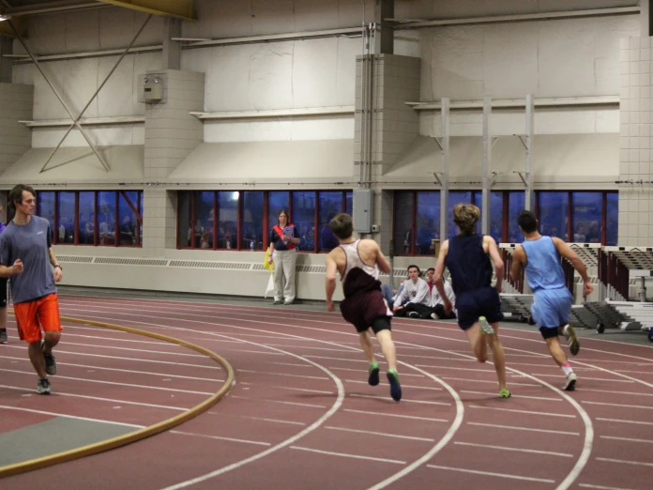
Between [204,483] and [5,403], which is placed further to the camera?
[5,403]

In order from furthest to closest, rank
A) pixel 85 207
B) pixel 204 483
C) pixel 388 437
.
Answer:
pixel 85 207 → pixel 388 437 → pixel 204 483

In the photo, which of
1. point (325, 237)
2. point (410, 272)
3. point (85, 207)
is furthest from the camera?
point (85, 207)

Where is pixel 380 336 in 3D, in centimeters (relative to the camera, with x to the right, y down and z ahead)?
(51, 86, 1049)

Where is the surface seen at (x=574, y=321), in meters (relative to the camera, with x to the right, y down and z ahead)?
(4.30, 1.33, 19.42)

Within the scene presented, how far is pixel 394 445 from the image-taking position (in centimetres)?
847

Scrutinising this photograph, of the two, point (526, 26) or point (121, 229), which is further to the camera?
point (121, 229)

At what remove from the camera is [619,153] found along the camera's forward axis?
2104cm

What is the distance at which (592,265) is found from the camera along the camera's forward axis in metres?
21.1

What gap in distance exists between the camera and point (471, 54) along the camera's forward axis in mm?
23611

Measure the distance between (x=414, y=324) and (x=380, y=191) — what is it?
16.5 feet

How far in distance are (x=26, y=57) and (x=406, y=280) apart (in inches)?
575

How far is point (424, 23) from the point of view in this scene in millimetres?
24037

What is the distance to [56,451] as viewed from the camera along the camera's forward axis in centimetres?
800

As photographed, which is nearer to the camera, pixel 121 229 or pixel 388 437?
pixel 388 437

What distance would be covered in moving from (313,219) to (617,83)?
7.58 m

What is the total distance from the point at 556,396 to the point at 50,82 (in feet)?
74.3

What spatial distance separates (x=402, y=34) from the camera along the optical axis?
24508 mm

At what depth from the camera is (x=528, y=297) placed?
64.9 feet

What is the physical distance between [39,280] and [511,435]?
15.1ft

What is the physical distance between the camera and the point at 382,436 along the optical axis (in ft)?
29.1

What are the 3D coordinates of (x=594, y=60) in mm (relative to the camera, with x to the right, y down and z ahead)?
(5292, -3642, 22116)

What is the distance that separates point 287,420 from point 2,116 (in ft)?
77.0
